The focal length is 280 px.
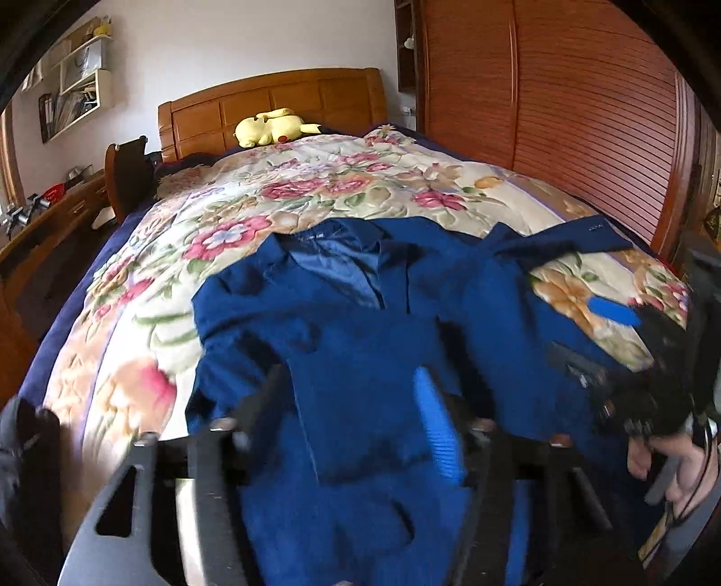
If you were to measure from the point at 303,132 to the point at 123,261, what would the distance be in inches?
45.20

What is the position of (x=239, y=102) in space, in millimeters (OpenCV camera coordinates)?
(-671, -1186, 1224)

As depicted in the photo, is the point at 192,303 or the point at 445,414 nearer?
the point at 445,414

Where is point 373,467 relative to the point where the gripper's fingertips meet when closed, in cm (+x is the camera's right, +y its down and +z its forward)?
(1.6, 9.9, 6.6)

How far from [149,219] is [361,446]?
970mm

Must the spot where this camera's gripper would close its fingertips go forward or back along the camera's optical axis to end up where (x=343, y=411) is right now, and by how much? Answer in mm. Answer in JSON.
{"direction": "forward", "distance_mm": 107}

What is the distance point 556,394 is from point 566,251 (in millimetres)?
356

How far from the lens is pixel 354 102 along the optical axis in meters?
1.419

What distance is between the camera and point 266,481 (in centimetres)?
18.4

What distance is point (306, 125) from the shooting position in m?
1.259

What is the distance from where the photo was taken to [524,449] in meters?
0.063

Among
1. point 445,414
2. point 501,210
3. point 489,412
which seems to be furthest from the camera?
point 501,210

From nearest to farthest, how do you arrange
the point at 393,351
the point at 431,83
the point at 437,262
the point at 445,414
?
1. the point at 445,414
2. the point at 393,351
3. the point at 437,262
4. the point at 431,83

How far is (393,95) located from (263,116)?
92.3 cm

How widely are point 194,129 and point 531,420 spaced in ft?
6.179

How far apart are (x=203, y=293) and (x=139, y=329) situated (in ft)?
0.446

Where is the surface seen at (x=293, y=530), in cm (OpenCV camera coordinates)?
(-4.5, 17.1, 15.2)

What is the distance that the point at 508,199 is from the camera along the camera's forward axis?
1.913 ft

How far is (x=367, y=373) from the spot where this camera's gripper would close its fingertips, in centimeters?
14.8

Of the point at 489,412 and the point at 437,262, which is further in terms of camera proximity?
the point at 437,262

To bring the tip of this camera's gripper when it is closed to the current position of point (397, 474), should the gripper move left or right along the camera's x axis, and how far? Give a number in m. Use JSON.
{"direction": "right", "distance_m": 0.036}

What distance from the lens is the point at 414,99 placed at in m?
1.563

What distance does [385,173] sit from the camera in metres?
0.845

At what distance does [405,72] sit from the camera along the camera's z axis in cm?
135.7

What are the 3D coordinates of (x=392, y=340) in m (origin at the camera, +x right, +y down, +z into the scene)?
(0.044, 0.043, 0.309)

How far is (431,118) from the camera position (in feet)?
4.110

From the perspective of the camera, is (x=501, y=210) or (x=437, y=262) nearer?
(x=437, y=262)
